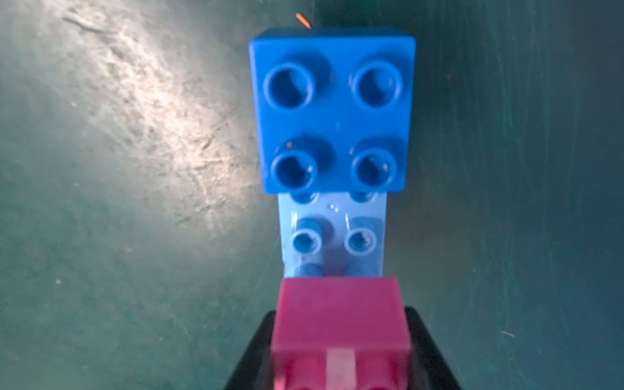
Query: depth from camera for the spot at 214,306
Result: Somewhere near 0.144 m.
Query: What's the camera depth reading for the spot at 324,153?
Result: About 0.080 m from the camera.
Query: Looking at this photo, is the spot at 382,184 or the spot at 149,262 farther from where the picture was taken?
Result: The spot at 149,262 is further.
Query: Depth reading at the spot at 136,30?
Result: The depth is 0.096 m.
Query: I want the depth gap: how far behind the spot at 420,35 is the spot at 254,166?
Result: Depth difference is 0.021 m.
